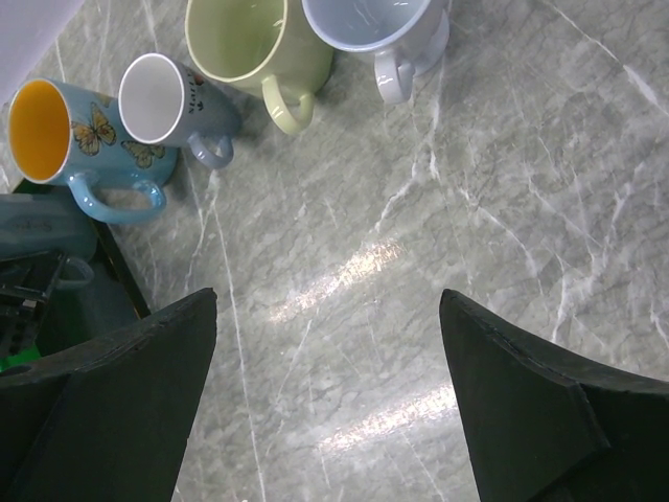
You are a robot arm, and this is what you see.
**Depth to the surface at column 516, row 436, please. I need it in m. Leave out the unit.**
0.084

**What is the Euclidean distance between the surface at column 314, row 270 and the surface at column 395, row 61 in m? Leave out the unit.**
0.191

**When you look at this picture and think about how far things are from the camera, which would you say is nearer, the surface at column 594, row 195 or the surface at column 33, row 123?**
surface at column 594, row 195

**Which of the surface at column 314, row 270 and the surface at column 179, row 449 is the camera farther from?**
surface at column 314, row 270

**Of the surface at column 395, row 61 and the surface at column 139, row 69, is the latter farther from the camera? (yes/no)**
Yes.

